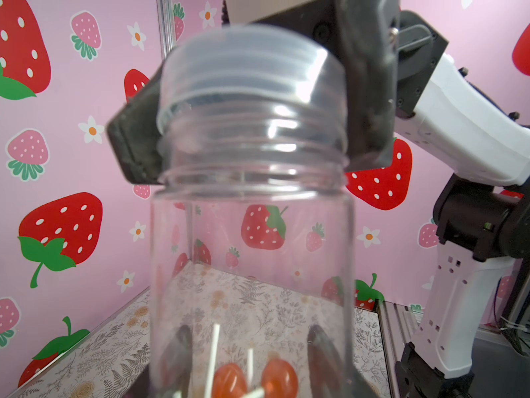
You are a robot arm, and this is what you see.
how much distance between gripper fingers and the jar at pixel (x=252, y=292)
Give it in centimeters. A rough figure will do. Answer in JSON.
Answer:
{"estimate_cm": 5}
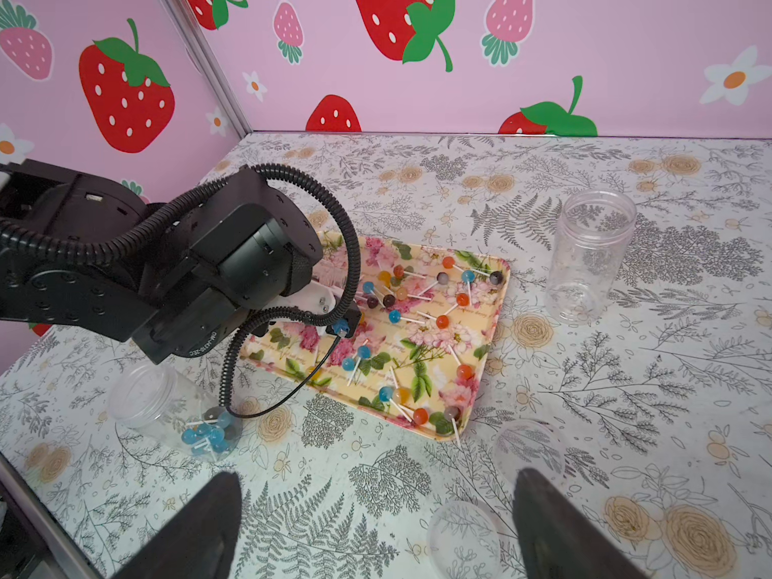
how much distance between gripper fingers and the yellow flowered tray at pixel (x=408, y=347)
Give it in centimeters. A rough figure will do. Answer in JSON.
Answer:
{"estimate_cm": 29}
